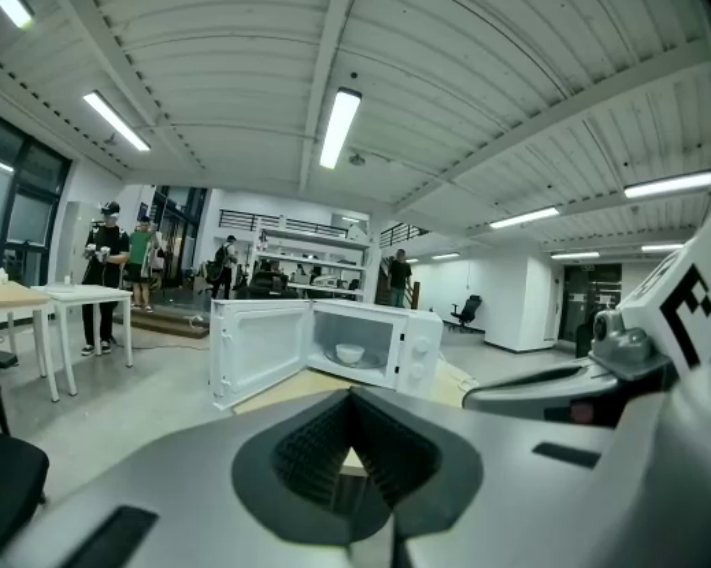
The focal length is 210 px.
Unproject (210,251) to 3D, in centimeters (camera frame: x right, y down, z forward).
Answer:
(-357.5, -82.2, 443.5)

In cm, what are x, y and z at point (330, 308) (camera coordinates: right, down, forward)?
(-8.3, 8.3, 68.9)

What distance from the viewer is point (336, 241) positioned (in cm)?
340.7

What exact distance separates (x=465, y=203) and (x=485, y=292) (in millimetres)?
2956

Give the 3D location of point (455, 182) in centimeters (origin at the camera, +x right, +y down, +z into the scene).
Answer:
(147.2, -149.0, 270.8)

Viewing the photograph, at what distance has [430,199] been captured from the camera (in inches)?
141.73

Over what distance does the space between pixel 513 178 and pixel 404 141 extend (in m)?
1.740

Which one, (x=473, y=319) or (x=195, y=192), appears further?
(x=473, y=319)

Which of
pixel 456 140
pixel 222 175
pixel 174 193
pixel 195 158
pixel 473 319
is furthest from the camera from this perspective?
pixel 473 319

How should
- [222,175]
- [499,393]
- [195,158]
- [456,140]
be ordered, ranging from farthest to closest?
[222,175]
[195,158]
[456,140]
[499,393]

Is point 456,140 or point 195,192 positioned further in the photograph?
point 195,192

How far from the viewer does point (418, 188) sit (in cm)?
335.9

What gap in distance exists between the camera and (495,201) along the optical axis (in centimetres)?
326.2

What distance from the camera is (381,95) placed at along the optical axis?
156.7 centimetres

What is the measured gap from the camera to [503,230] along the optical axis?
4.160 meters

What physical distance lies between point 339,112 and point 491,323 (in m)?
5.817

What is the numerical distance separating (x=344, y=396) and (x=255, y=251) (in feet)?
10.734

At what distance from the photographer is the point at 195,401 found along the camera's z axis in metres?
1.290

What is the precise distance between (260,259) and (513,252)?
5.827m

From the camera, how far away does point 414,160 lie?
102.66 inches

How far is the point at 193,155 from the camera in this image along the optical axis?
248.7 cm

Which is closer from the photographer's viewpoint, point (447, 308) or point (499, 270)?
point (499, 270)

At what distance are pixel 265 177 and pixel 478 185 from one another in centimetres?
368.3
